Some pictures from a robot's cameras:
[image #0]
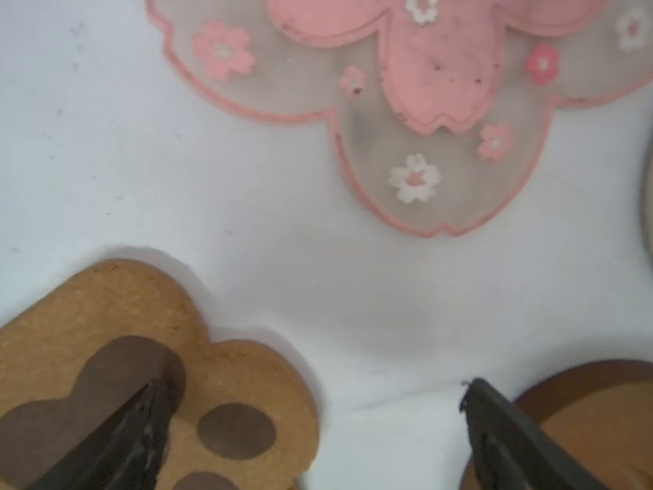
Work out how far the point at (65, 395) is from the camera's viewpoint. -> 9.7 cm.
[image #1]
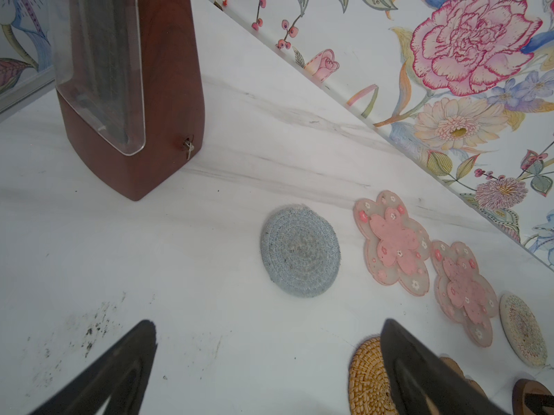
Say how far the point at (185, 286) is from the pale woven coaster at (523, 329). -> 55.7 cm.
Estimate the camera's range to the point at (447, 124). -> 44.9 cm.
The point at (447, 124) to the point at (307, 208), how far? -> 34.3 cm.
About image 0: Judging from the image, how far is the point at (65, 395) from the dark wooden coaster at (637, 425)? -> 18.6 cm.
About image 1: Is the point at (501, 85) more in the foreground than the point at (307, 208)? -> Nope.
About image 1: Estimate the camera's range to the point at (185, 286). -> 22.4 cm.
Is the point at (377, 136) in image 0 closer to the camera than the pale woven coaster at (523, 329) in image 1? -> Yep.
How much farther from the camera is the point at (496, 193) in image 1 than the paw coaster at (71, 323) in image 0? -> 42.8 cm.
